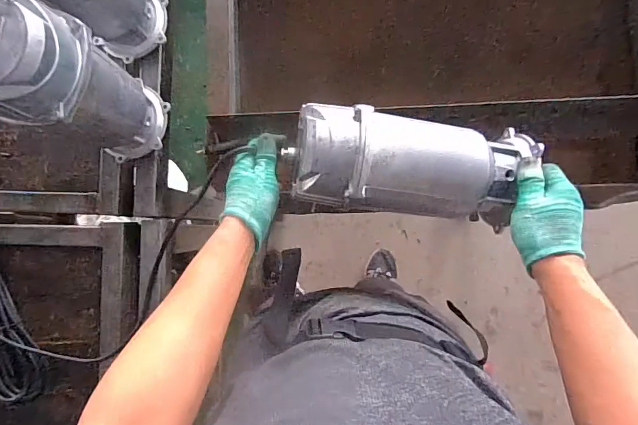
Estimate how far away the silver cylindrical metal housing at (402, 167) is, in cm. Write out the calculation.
Endpoints: (298, 118), (542, 152)
True size ≈ 32.1 cm
Size in the image = √((542 - 298)² + (152 - 118)²) = 246 px
Focal length ≈ 390 px
Distance from the camera = focal length × true size / size in the image = 390 × 32.1 / 246 = 50.9 cm
